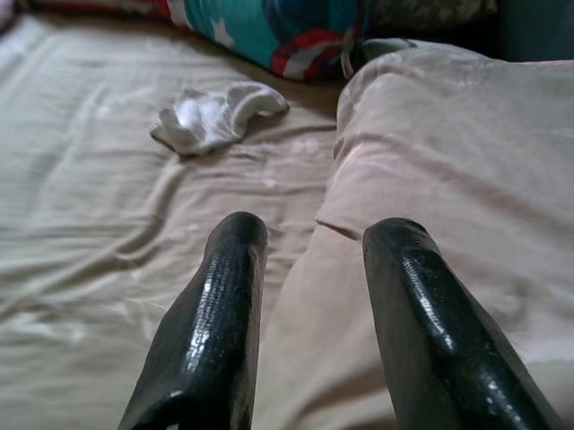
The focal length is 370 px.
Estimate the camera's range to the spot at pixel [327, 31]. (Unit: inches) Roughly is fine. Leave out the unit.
23
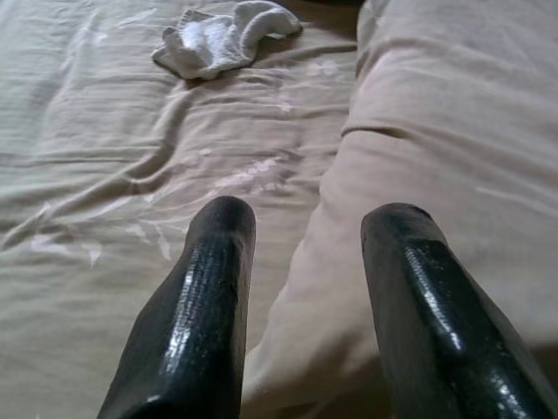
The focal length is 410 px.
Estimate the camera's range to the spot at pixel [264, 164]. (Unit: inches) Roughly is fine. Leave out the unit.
17
